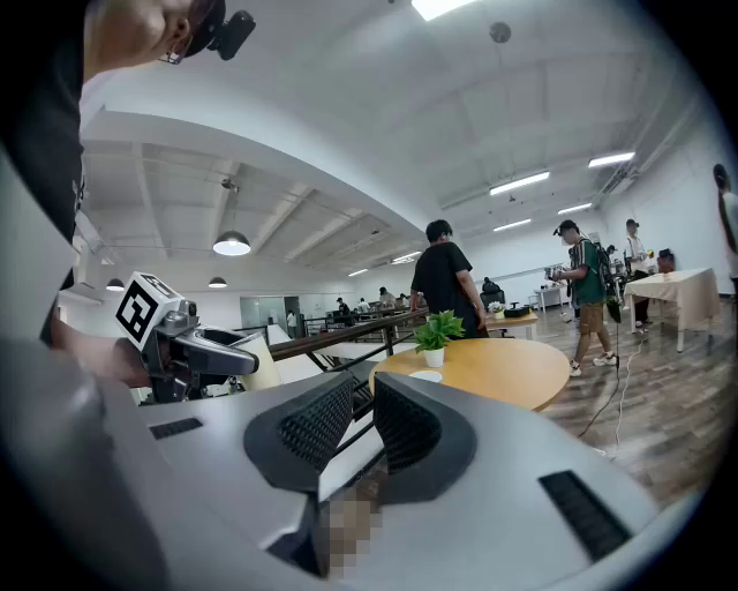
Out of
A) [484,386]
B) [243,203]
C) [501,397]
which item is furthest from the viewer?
[243,203]

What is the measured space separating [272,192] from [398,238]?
4.171 metres

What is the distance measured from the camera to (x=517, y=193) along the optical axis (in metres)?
3.496

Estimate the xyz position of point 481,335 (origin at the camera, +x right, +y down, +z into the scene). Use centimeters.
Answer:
(94.9, 36.8, 128.9)

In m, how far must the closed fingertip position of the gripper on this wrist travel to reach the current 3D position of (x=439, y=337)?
0.811

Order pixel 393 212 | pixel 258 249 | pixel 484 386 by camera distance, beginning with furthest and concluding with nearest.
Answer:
pixel 258 249 > pixel 393 212 > pixel 484 386

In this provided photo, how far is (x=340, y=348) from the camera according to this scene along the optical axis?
5468 mm

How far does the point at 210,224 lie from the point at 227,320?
10.440 feet

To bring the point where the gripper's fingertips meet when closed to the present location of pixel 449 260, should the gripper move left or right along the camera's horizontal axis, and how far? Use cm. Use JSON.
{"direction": "right", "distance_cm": 66.8}

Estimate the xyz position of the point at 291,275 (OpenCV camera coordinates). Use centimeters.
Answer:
(-317.0, -66.3, 686.9)

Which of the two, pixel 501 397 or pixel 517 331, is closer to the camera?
pixel 501 397

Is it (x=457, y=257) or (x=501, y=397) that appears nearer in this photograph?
(x=501, y=397)

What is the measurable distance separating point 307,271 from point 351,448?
23.139 feet

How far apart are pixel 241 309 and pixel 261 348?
693.7 centimetres

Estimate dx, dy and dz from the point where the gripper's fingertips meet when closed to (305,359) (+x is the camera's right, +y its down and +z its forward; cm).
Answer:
(-157.5, 166.6, 399.3)

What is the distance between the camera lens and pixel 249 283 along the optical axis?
5.658 meters

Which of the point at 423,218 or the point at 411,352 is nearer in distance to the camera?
the point at 411,352

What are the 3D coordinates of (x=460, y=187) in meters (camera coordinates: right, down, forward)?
(2.269, -2.538, 3.617)

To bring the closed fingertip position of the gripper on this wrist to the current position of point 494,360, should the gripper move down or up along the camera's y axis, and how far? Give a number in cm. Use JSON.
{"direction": "down", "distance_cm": 28.7}

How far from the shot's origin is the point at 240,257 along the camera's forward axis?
18.125 ft

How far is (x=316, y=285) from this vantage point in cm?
733.1

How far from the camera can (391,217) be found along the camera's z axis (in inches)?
80.89

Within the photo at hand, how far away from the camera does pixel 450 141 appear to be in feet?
7.549

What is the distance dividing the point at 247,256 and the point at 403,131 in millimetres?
6331

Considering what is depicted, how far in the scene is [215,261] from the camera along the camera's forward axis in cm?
482.7

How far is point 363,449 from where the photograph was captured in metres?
0.930

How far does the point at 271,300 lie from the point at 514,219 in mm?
9430
